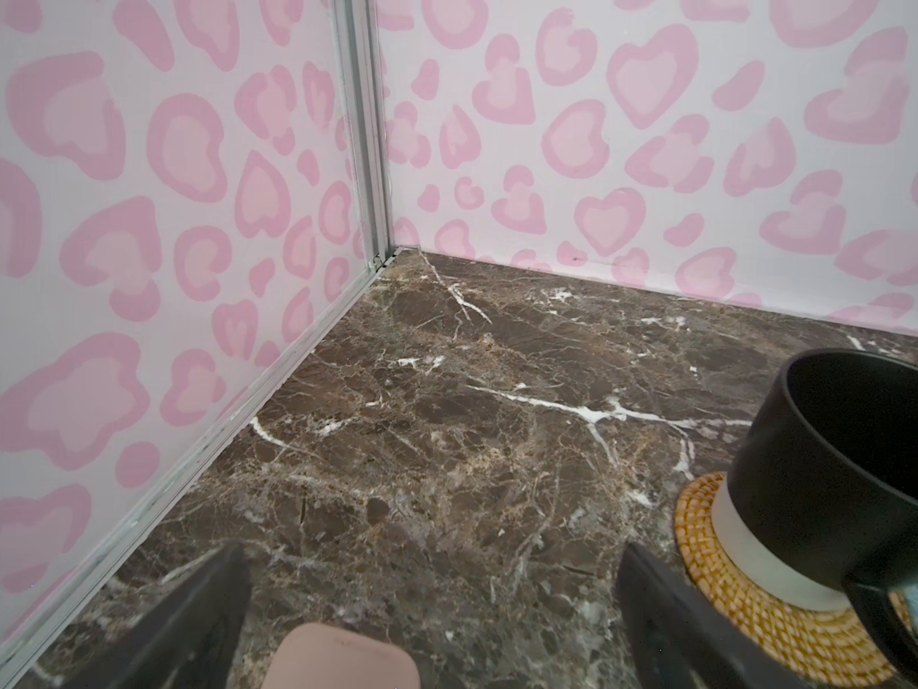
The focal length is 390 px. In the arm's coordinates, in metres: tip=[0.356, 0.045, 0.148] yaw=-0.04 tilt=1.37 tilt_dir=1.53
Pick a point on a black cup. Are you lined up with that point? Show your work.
Black cup: at (863, 475)
Going straight down, the gripper lands: below the picture
Error right in the picture ≈ 0.163 m
Error up in the picture ≈ 0.040 m
Picture right, in the arm's axes = (cos(yaw), sin(yaw)) = (cos(-0.04), sin(-0.04)) = (0.999, -0.040)
Picture up, in the arm's axes = (-sin(yaw), cos(yaw)) = (0.040, 0.999)
Move = error right × picture right + error up × picture up = 0.163 × (0.999, -0.040) + 0.040 × (0.040, 0.999) = (0.164, 0.033) m
New position = tip + move = (0.356, 0.045) + (0.164, 0.033) = (0.520, 0.078) m
Length of the move = √(0.164² + 0.033²) = 0.167 m
Lined up (within 0.02 m)? 0.167 ≥ 0.02, so no
